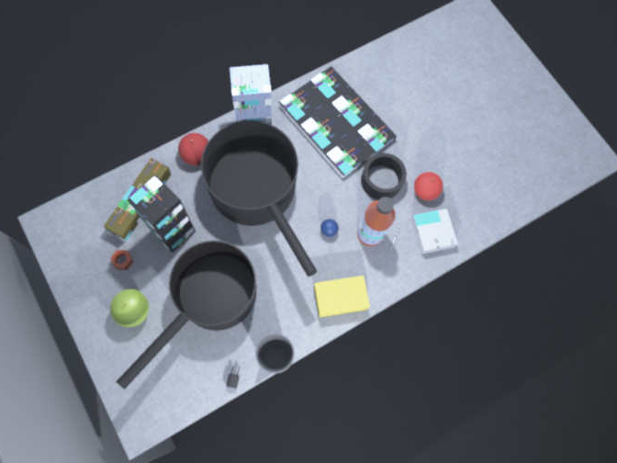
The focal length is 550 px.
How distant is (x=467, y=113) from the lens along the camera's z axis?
4.303 ft

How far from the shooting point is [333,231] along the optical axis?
117.1 centimetres

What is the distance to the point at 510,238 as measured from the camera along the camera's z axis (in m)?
2.044

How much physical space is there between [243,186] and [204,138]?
0.135 m

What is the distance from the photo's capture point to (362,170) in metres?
1.254

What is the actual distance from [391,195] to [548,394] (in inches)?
43.94

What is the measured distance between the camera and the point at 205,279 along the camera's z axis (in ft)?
3.793

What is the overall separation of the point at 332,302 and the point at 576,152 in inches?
26.82

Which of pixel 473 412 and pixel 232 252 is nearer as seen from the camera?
pixel 232 252

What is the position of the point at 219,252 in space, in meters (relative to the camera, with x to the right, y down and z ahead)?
(-0.188, 0.044, 1.156)

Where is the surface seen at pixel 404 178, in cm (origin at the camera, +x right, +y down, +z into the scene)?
(20.8, -11.5, 120.1)

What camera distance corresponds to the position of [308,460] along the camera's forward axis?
5.839 feet

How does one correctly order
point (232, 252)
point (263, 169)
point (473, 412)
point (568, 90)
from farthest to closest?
point (568, 90) → point (473, 412) → point (263, 169) → point (232, 252)

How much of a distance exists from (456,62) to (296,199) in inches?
20.99

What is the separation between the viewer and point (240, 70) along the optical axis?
1.073 metres

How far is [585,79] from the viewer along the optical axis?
226.4cm

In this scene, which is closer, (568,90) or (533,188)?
(533,188)
